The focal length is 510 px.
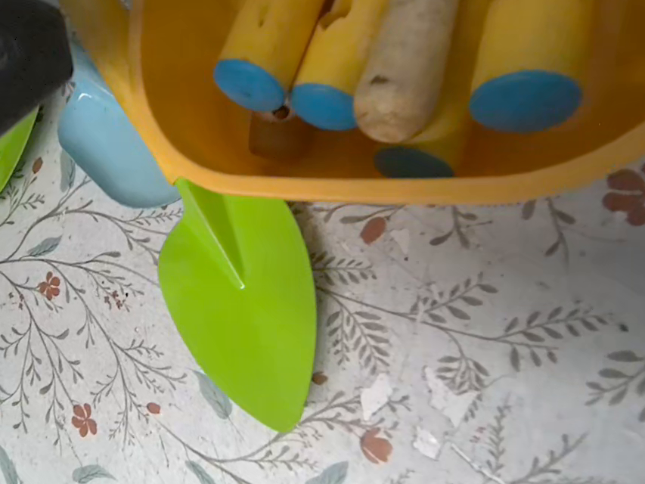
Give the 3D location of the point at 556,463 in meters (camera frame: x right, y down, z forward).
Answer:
(0.076, 0.072, 0.195)

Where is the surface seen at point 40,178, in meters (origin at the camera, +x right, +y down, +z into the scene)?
(-0.164, -0.036, 0.273)

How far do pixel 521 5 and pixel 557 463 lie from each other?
135 millimetres

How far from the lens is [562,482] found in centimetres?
19.4

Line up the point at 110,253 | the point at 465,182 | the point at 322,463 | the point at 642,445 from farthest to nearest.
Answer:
1. the point at 110,253
2. the point at 322,463
3. the point at 642,445
4. the point at 465,182

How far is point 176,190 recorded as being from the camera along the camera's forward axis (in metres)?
0.245

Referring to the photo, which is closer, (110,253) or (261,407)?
(261,407)

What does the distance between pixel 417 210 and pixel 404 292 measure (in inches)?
1.16

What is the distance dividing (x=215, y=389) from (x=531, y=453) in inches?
4.96

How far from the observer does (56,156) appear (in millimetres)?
271

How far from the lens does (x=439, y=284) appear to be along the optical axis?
0.691 ft

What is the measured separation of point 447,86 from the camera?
172 mm

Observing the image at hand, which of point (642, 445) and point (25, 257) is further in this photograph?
point (25, 257)

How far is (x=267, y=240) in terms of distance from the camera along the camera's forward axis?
0.226 meters

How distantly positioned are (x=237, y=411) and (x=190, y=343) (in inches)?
1.45

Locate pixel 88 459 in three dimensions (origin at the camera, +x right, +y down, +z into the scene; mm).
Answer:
(-128, 111, 249)

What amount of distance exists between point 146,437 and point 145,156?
13.4 cm

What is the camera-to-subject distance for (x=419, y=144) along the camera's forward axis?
0.172 metres

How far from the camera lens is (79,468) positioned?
0.250 meters

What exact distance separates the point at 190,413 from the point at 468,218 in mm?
144

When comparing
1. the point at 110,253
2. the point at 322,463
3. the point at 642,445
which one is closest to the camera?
the point at 642,445

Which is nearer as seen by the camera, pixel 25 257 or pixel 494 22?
pixel 494 22

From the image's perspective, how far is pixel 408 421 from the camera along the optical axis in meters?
0.209
